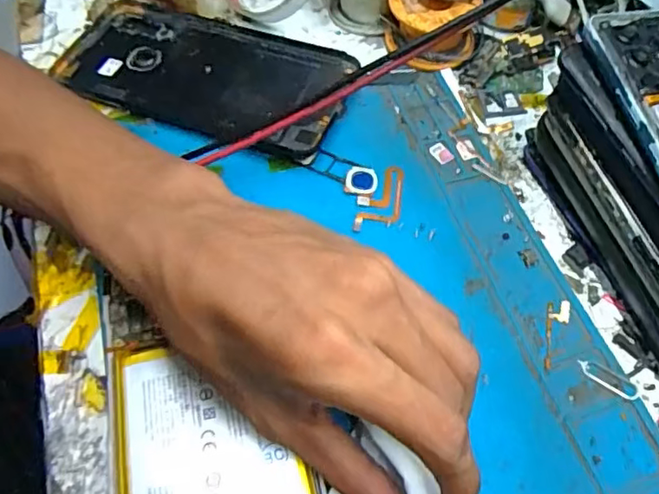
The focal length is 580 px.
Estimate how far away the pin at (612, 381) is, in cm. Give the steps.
Endpoints: (578, 361), (639, 398)
Real span ≈ 3.0 cm
Span in the image = √((639 - 578)² + (398 - 361)²) = 71 px
Distance from the camera = focal length × real span / span in the image = 580 × 3.0 / 71 = 24.5 cm
